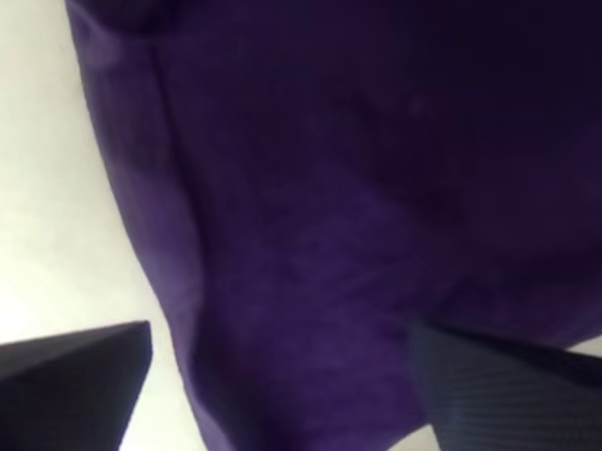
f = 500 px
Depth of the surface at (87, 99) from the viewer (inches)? 5.6 inches
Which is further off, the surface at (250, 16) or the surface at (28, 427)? the surface at (250, 16)
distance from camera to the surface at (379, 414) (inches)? 6.1 inches
